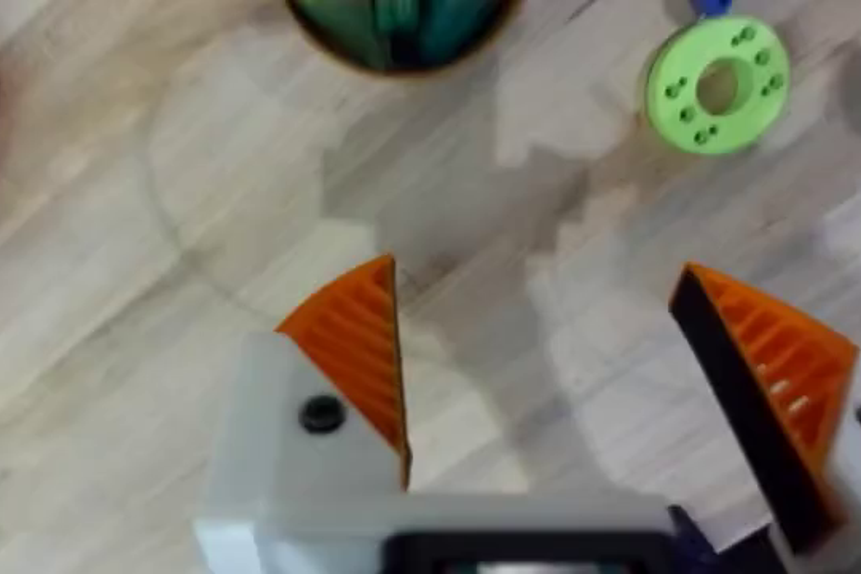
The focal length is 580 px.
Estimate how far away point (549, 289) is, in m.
0.441
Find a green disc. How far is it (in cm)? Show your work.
Location: (731, 45)
Endpoints: (648, 85), (788, 85)
Size in pixels = 788 - 648 = 140 px
Real size: about 9.0 cm
Depth = focal length * real size / size in pixels = 580 * 9.0 / 140 = 37.3 cm
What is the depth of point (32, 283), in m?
0.437
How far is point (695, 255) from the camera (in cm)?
43.7
